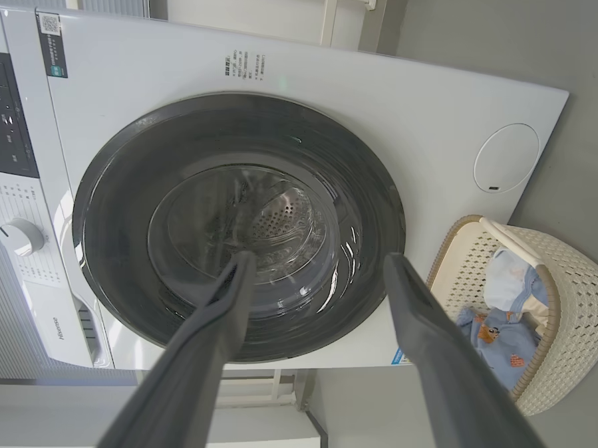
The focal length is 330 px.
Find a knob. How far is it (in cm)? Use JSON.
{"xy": [22, 237], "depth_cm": 47.2}
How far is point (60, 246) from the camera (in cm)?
48.9
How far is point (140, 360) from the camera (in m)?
0.60
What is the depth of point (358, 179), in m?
0.45
